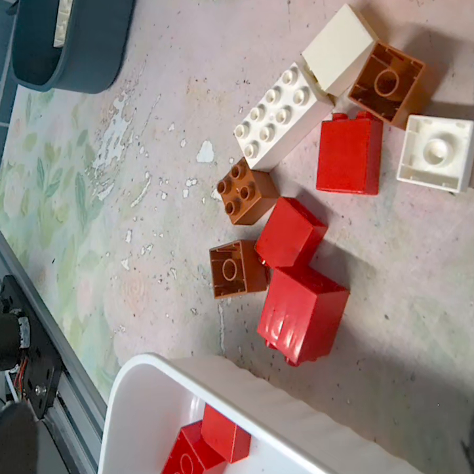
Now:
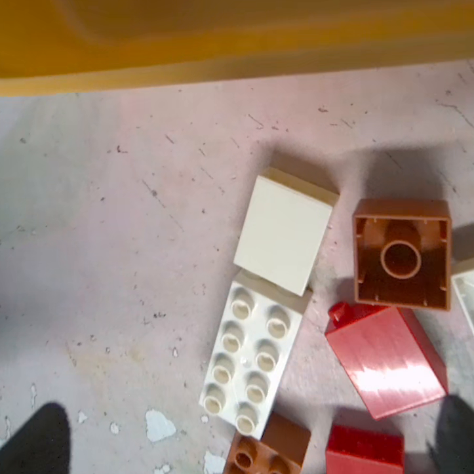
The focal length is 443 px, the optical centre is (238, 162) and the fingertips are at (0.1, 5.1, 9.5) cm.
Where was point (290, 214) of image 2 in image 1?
[347, 30]
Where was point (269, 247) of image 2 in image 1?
[325, 48]
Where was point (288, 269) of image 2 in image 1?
[327, 70]
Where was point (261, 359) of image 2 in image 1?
[280, 116]
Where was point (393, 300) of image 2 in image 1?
[368, 105]
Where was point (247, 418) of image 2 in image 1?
[252, 150]
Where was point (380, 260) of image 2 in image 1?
[375, 79]
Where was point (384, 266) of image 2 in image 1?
[375, 83]
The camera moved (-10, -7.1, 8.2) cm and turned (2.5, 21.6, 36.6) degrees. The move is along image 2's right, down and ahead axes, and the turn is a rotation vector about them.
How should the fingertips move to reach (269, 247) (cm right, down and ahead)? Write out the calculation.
Match in image 1: (325, 48)
Lens distortion: small
Corrected for the turn = (325, 48) rotated by (-2.5, -21.6, -36.6) degrees = (86, 88)
Shift in x = 86 - 269 = -183 px
Pixels from centre = 86 - 238 = -152 px
Depth = (focal length × move right - pixels from centre × move ahead) / shift = (443 × (-10) - (-152) × 8.2) / (-183) = (-4430 - (-1246.4)) / (-183) = -3183.6 / (-183) = 17.4 cm
Right of the camera ≈ 1.2 cm
Down from the camera ≈ 3.1 cm
Offset = (right, down, depth) - fingertips = (1.2, 3.1, 17.4) - (0.1, 5.1, 9.5) = (1.1, -2.0, 7.9) cm
Between the fingers? no
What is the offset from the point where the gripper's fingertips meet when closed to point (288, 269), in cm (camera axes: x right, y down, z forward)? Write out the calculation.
Match in image 1: (327, 70)
Lens distortion: small
Corrected for the turn = (327, 70) rotated by (-2.5, -21.6, -36.6) degrees = (101, 105)
Shift in x = 101 - 288 = -187 px
Pixels from centre = 101 - 238 = -137 px
Depth = (focal length × move right - pixels from centre × move ahead) / shift = (443 × (-10) - (-137) × 8.2) / (-187) = (-4430 - (-1123.4)) / (-187) = -3306.6 / (-187) = 17.7 cm
Right of the camera ≈ 2.0 cm
Down from the camera ≈ 4.0 cm
Offset = (right, down, depth) - fingertips = (2.0, 4.0, 17.7) - (0.1, 5.1, 9.5) = (1.9, -1.1, 8.2) cm
Between the fingers? no
